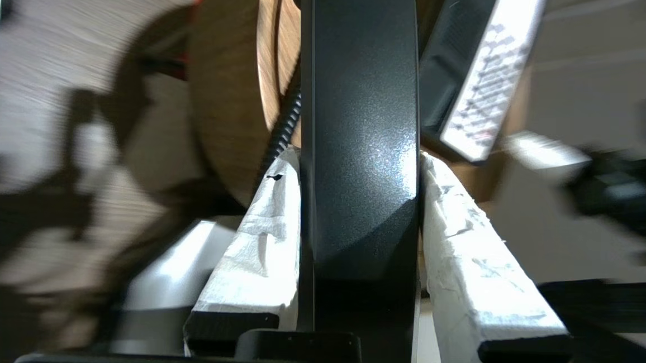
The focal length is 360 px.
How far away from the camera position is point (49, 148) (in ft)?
2.091

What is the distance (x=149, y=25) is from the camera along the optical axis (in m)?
0.694

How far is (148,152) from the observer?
74.0 cm

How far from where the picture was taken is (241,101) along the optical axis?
10.69 inches

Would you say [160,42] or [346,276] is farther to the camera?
[160,42]

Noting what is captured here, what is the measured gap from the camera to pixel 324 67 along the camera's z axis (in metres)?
0.091

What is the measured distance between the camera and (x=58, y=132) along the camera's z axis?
64.2 centimetres

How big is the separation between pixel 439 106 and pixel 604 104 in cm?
80.4

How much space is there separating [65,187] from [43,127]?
0.113 metres

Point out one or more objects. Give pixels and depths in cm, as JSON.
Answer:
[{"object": "phone handset", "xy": [360, 141], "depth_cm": 9.1}]

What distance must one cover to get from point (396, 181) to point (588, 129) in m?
1.038

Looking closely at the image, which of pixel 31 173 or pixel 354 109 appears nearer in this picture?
pixel 354 109

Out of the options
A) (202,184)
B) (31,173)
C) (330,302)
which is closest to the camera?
(330,302)

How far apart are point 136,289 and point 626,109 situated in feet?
3.558

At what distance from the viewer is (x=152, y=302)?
569 mm

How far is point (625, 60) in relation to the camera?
0.852 m

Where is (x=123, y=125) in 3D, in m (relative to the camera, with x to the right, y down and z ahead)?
(-0.384, -0.107, 0.702)

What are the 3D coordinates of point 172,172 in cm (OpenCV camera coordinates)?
(-31.9, -1.8, 77.8)
